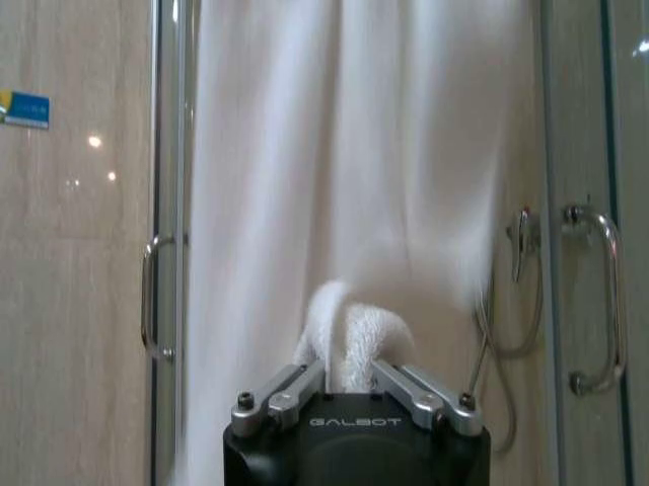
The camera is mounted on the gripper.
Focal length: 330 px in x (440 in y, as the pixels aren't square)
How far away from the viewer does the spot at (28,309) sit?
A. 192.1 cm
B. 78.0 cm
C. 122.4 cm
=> B
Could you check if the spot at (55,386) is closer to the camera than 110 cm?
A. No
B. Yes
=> B
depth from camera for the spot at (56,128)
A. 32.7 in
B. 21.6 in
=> A
